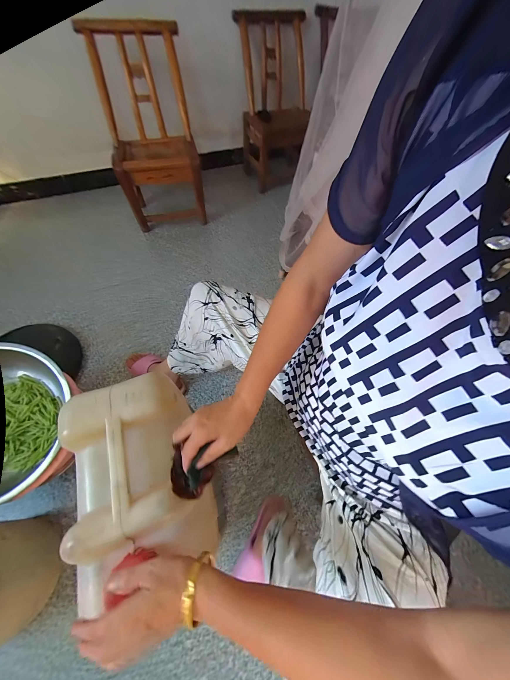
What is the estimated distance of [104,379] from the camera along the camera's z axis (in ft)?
2.82

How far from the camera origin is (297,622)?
19.9 cm

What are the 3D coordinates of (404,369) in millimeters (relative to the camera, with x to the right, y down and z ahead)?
(113, 22, 178)

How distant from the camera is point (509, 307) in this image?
4.78 inches

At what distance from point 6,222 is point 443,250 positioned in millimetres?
1903

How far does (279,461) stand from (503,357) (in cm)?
71.5

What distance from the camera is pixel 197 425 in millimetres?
318

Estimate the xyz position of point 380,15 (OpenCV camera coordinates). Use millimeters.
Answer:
(226, -583, 424)

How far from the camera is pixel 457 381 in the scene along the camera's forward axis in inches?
6.60

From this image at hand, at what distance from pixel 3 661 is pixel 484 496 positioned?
3.272ft

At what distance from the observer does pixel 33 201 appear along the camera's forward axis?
133.5cm

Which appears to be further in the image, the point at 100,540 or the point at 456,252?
the point at 100,540

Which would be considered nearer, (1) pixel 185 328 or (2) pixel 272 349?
(2) pixel 272 349

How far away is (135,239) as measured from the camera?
125.6cm

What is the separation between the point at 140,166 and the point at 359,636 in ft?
4.82

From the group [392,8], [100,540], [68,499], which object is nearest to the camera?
[100,540]

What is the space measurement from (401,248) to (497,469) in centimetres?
15.5

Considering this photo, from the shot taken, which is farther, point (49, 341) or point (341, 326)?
point (49, 341)

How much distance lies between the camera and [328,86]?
608 millimetres

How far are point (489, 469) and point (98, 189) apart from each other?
6.364ft

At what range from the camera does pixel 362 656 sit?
172mm

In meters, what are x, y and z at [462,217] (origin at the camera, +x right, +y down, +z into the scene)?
(0.121, -0.071, 0.137)

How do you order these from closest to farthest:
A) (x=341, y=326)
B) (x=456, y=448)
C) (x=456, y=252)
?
(x=456, y=252) → (x=456, y=448) → (x=341, y=326)
